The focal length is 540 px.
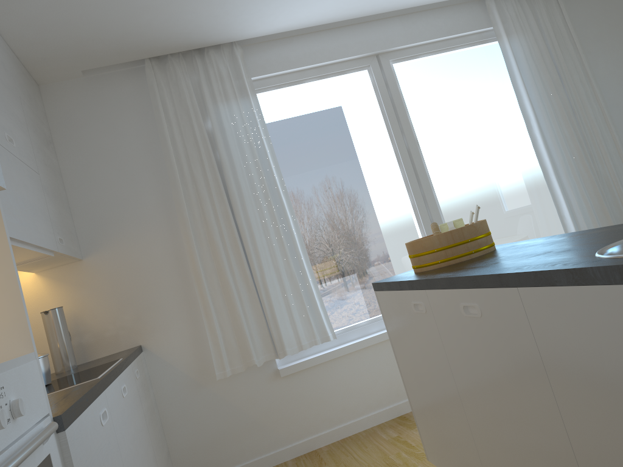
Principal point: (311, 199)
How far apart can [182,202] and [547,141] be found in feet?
8.96

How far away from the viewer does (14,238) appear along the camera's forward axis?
207cm

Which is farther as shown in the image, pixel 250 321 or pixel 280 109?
pixel 280 109

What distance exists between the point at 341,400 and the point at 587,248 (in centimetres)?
239

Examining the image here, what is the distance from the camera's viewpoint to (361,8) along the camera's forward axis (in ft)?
12.3

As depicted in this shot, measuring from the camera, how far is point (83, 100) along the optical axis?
3472mm

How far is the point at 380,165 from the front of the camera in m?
3.92

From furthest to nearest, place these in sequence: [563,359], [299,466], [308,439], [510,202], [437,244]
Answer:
[510,202] → [308,439] → [299,466] → [437,244] → [563,359]

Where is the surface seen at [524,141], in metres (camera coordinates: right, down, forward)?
(1.66, -0.45, 4.20)

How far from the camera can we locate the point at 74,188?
3368 millimetres

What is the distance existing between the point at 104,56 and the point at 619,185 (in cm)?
376

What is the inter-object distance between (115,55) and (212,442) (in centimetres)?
246

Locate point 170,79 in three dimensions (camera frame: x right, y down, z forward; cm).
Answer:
(-94, -79, 356)

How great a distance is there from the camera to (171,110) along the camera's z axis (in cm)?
353

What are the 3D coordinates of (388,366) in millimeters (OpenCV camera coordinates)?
(511, 1113, 3577)

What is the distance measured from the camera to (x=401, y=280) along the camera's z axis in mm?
2219

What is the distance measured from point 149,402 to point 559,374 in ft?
7.65

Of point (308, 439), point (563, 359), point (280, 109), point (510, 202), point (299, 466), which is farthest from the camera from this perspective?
point (510, 202)

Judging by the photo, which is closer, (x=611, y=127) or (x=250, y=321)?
(x=250, y=321)

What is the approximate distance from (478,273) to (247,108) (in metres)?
2.38

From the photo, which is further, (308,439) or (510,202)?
(510,202)

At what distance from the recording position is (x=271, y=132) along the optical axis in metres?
3.79

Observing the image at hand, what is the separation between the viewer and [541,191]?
415 cm
